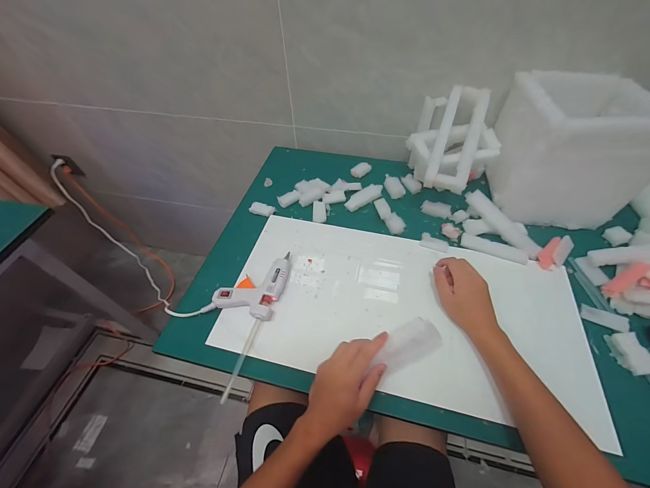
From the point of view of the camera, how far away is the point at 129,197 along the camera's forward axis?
1332mm

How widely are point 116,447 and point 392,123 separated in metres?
1.378

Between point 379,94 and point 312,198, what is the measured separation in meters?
0.290

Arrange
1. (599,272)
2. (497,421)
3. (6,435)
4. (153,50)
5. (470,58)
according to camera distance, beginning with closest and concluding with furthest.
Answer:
(497,421)
(599,272)
(470,58)
(153,50)
(6,435)

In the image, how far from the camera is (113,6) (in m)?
0.656

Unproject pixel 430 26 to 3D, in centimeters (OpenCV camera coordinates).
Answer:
(21.1, -43.3, 56.3)

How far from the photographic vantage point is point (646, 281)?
0.497 m

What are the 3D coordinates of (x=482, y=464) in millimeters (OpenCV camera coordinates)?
(541, 757, 968)

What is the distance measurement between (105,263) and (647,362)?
79.84 inches

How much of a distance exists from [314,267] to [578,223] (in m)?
0.558

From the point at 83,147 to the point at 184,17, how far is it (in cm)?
81.2

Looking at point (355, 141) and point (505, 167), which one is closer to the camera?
point (505, 167)

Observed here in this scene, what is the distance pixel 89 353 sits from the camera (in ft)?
3.989

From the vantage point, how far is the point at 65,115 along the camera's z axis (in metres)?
0.997

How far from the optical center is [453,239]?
592 mm

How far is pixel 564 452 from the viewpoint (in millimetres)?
304

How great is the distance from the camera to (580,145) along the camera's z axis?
18.38 inches

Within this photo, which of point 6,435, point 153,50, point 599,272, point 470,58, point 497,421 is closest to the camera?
point 497,421

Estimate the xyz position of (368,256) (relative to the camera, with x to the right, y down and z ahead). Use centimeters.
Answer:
(8.7, 2.6, 56.9)

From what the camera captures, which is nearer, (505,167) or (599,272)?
(599,272)

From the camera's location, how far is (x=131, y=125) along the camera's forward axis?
3.505 ft

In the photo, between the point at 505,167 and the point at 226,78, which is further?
the point at 226,78

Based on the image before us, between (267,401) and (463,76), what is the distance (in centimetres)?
82.0
